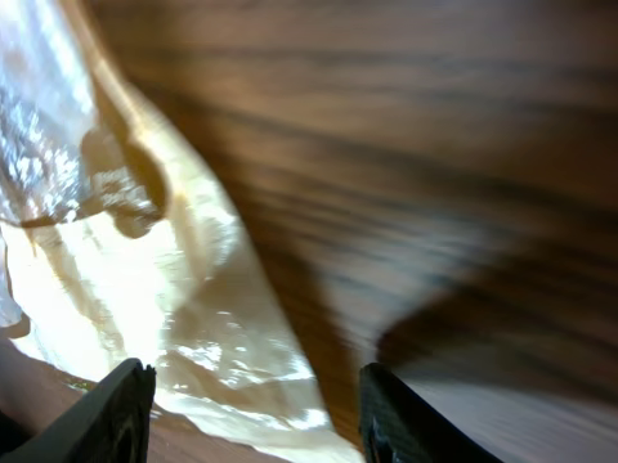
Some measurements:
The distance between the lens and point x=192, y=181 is 98 millimetres.
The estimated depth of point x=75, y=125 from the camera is 104 millimetres.
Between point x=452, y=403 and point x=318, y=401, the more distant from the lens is point x=318, y=401.
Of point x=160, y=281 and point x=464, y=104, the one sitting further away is point x=160, y=281.
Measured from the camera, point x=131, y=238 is 112 millimetres away.
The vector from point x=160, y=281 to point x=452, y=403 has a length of 80 millimetres.
